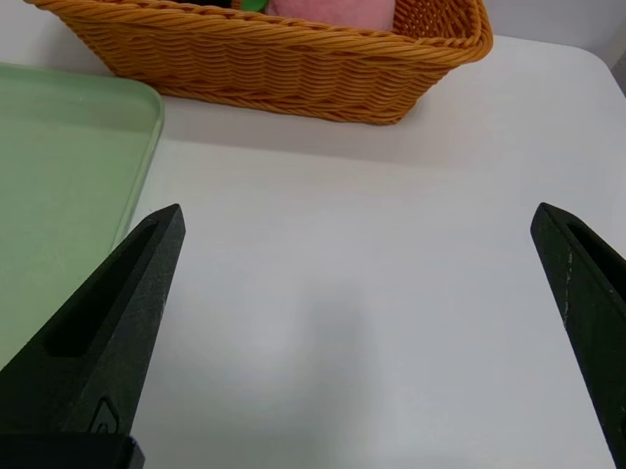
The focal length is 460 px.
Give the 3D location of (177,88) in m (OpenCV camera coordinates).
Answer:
(-0.103, -0.111, 0.350)

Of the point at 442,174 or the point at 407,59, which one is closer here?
the point at 407,59

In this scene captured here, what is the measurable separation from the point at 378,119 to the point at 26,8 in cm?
32.8

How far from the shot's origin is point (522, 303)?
0.919ft

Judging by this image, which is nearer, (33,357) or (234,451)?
(33,357)

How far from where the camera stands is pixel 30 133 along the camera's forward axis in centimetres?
31.1

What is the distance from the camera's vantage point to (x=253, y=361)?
234 mm

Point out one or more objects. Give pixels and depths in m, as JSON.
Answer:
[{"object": "tabletop", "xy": [356, 214], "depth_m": 0.309}]

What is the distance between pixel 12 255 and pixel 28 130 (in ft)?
0.346

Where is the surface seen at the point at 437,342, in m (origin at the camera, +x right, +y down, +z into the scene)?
(0.070, 0.061, 0.255)

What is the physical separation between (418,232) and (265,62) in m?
0.152

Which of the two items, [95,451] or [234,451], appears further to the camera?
[234,451]

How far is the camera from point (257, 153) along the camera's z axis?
333 millimetres

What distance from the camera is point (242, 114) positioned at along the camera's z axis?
357 mm

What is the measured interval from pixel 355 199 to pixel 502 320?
0.402ft

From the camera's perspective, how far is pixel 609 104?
17.20 inches

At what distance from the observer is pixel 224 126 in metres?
0.345

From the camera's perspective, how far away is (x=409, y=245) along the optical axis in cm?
29.8
